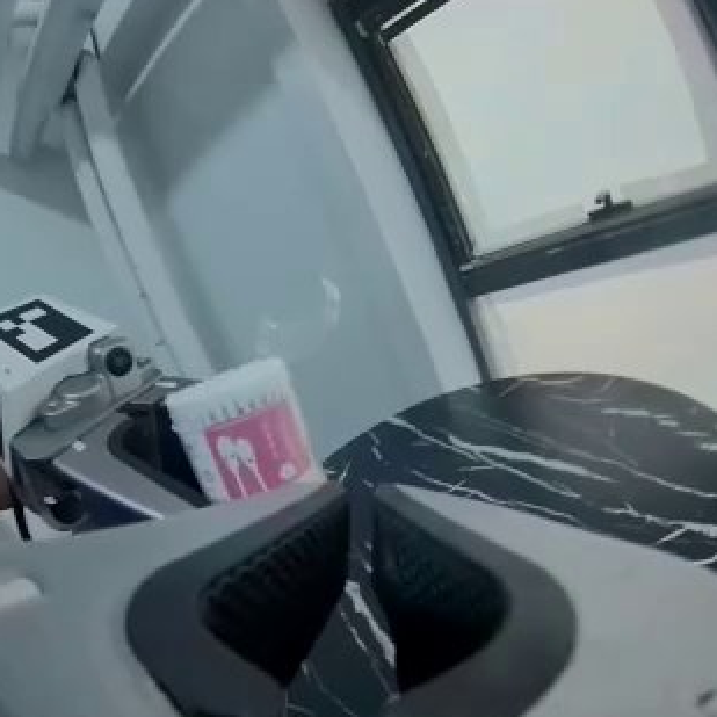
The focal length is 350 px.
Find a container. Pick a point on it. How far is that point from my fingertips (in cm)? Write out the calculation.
Where the fingertips would meet: pixel (340, 476), depth: about 10.7 cm
Container: pixel (244, 428), depth: about 12.0 cm
Ahead = object depth - fingertip depth = 12.0 - 10.7 = 1.3 cm
Right of the fingertips: about -3.6 cm
Down from the fingertips: about -1.1 cm
Total distance = sqrt(ahead^2 + right^2 + down^2) = sqrt(1.3^2 + (-3.6)^2 + (-1.1)^2) = 4.0 cm
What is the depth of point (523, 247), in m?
0.889
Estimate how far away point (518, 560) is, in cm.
6.1
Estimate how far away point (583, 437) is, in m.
0.478
